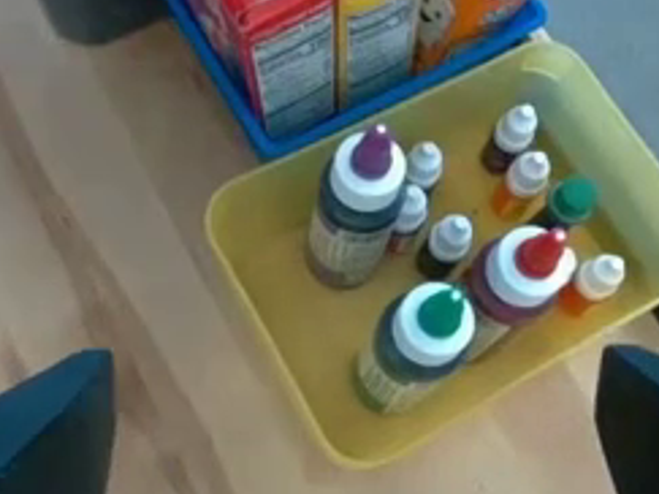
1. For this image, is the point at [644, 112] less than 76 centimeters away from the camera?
no
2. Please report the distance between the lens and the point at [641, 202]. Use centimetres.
39.5
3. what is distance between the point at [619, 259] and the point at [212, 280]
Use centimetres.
18.1
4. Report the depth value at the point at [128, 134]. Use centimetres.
43.5
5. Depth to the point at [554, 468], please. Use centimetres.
39.9
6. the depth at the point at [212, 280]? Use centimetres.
41.2
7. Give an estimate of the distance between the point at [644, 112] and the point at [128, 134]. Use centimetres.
124.5
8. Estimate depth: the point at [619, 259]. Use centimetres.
38.3
